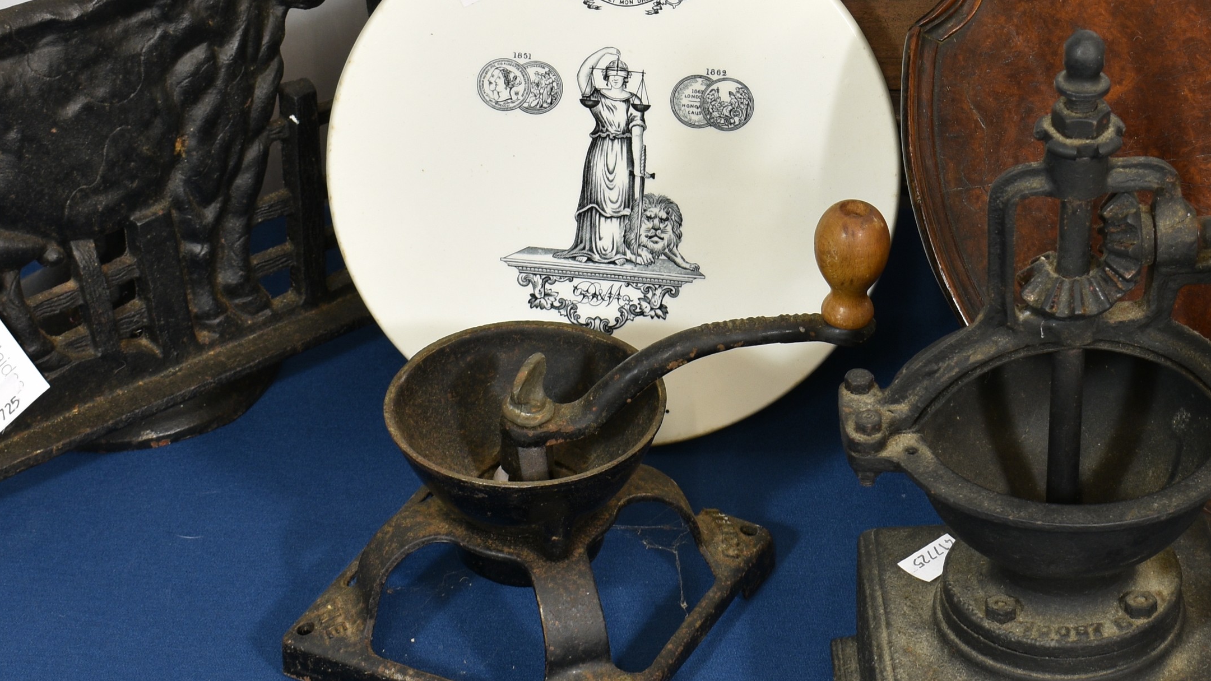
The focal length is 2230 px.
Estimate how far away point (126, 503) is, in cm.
97.7
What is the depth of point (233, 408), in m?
1.028
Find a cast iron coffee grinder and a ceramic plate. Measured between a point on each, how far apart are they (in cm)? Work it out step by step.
Cast iron coffee grinder: at (1122, 471), depth ≈ 82.7 cm
Ceramic plate: at (605, 135), depth ≈ 99.9 cm
Difference across the image ≈ 24.2 cm
Depth difference = 99.9 - 82.7 = 17.2 cm
Total distance = √(difference across the image² + depth difference²) = √(24.2² + 17.2²) = 29.7 cm
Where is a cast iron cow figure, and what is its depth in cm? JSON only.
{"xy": [118, 100], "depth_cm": 95.7}
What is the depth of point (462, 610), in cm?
92.9
